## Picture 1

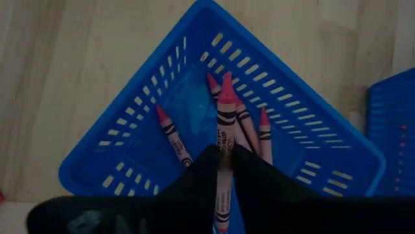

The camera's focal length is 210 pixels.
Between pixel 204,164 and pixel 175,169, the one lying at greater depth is pixel 175,169.
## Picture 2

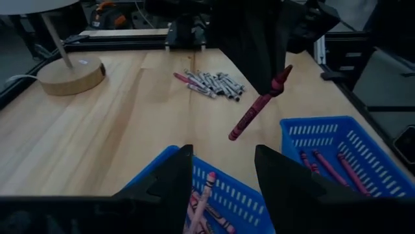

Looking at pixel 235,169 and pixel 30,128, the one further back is pixel 30,128.
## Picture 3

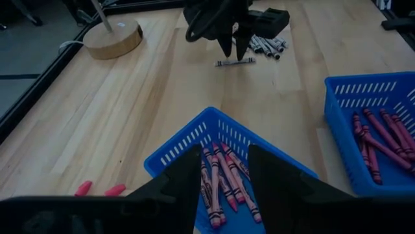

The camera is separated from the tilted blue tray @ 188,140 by 27 centimeters.
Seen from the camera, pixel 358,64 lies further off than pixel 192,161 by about 28 centimeters.
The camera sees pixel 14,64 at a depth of 228 centimeters.
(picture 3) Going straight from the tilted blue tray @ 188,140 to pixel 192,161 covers 19 centimeters.
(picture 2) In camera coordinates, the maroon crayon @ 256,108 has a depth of 17 centimeters.
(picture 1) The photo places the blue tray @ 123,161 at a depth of 14 centimeters.
